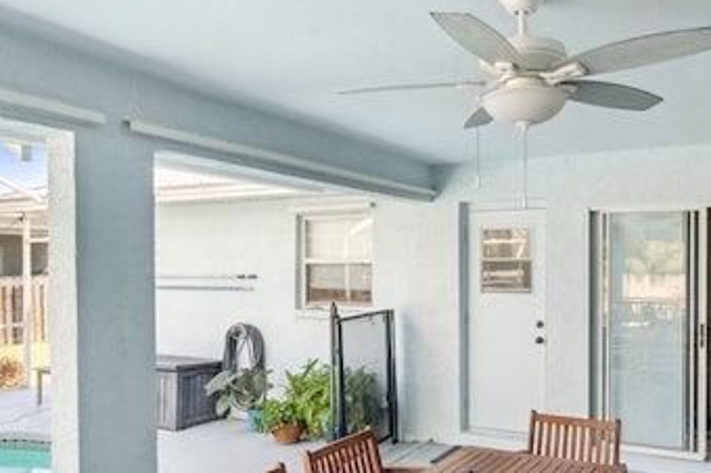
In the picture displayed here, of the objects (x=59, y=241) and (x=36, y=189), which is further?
(x=36, y=189)

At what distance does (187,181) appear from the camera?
23.0 feet

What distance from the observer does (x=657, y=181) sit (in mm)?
4611

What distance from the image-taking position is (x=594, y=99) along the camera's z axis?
2.13 m

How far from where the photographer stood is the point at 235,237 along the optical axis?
7.38 metres

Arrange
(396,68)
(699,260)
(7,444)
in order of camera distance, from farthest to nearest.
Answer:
(7,444) → (699,260) → (396,68)

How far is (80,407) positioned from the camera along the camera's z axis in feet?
9.30

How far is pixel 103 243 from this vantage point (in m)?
3.00

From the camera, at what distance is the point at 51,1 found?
241 cm

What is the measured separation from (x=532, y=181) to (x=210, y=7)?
3492mm

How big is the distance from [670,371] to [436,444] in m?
2.21

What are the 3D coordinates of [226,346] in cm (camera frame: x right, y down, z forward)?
(-139, 126, 722)

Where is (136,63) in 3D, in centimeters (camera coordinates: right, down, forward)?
(-95, -76, 306)

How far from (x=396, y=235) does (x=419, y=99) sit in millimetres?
2616

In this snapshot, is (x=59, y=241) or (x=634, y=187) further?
(x=634, y=187)

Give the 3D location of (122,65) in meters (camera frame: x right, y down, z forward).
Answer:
(-1.02, -0.76, 3.08)

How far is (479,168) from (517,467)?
3.14 meters

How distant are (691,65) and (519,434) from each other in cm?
364

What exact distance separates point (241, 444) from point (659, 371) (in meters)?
3.87

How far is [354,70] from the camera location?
3.00 meters

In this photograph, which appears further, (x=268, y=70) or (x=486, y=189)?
(x=486, y=189)

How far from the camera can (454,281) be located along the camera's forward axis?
5591 millimetres

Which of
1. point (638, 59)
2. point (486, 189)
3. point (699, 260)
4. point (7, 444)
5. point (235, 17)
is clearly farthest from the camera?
point (7, 444)
